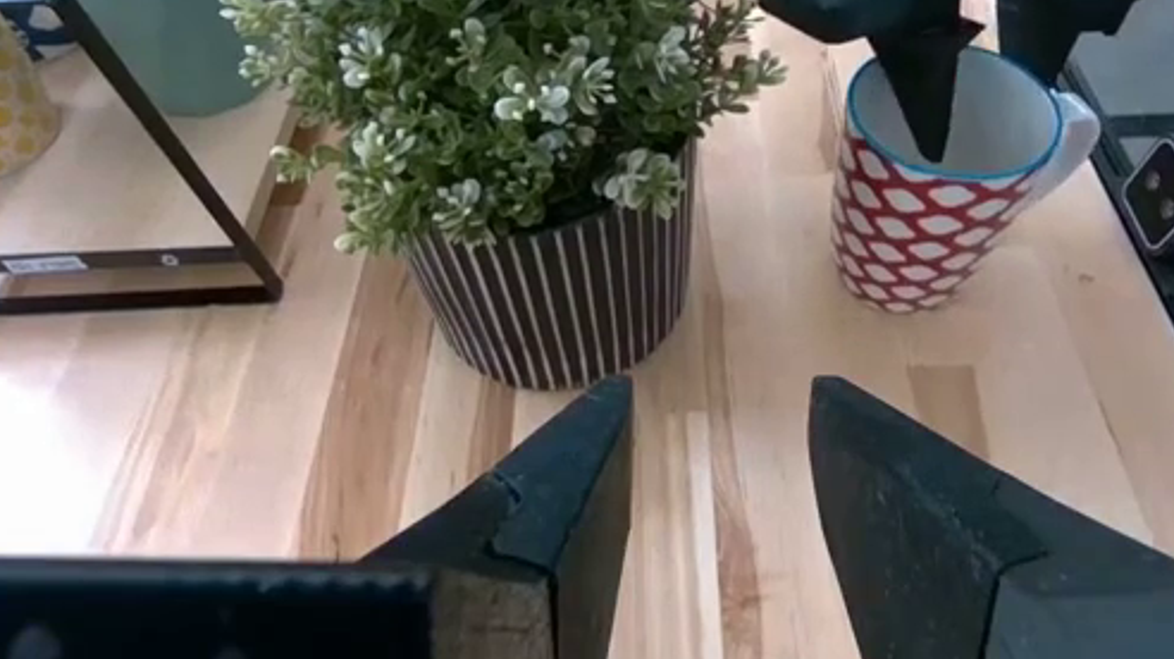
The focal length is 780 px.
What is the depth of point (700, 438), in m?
0.344
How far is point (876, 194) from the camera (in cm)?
31.8
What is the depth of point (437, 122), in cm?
22.9
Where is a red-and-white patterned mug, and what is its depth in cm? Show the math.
Location: (938, 187)
Opposite edges: (849, 79), (1001, 231)
Size in the image = √((1001 − 849)² + (231 − 79)²) = 215 px
Actual size ≈ 8.8 cm
Depth = focal length × actual size ÷ size in the image = 780 × 8.8 ÷ 215 = 31.9 cm
